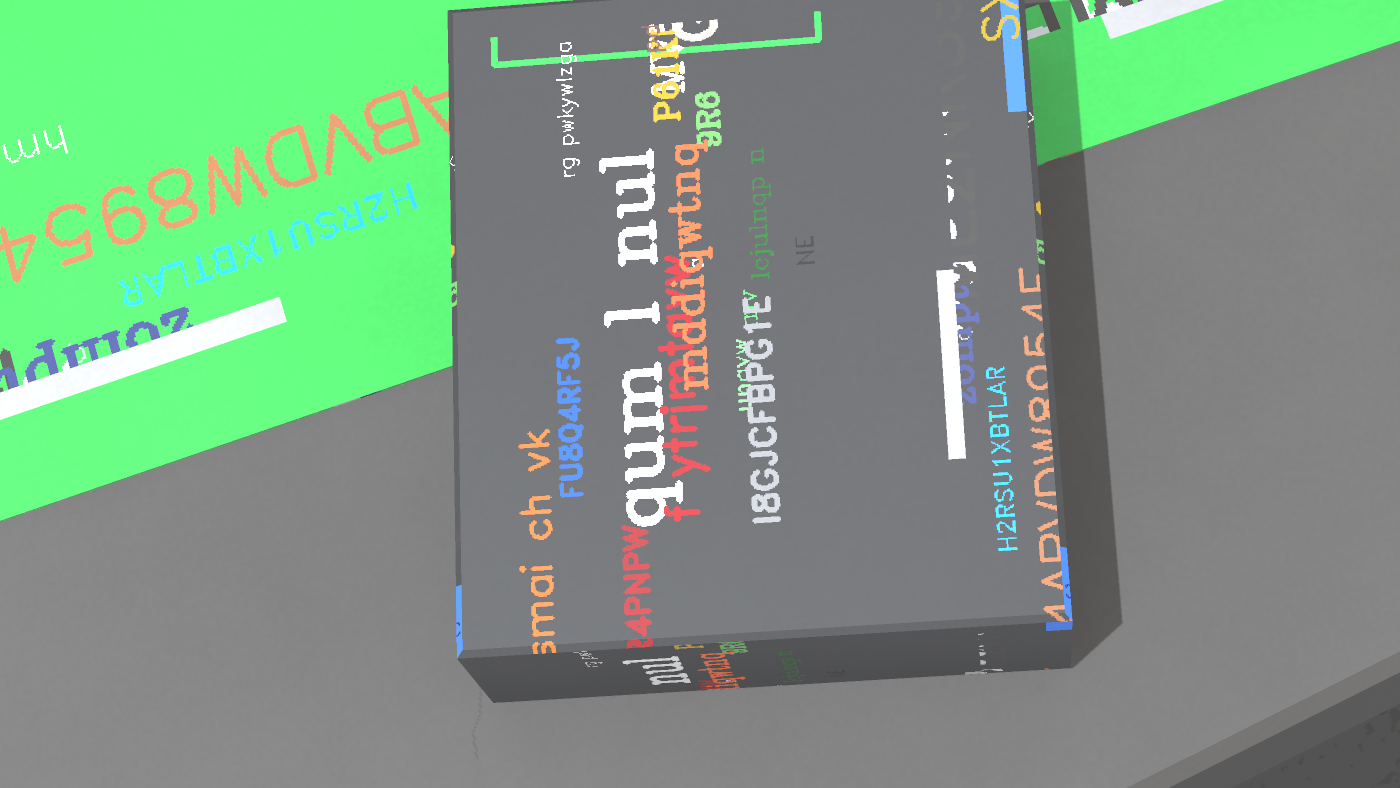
Q1. Is the separation between the surface at (854, 602) and the camera under 7 inches?
A1. No

Q2. What's the depth to the box at (749, 347)?
A2. 14.5 inches

Q3. which one closer to camera, the surface at (147, 137) or the surface at (841, 540)?
A3. The surface at (841, 540)

Q4. What depth does the camera see the surface at (1165, 364) at?
A4. 15.4 inches

Q5. What's the range from the camera to the surface at (853, 113)?
A5. 14.8 inches

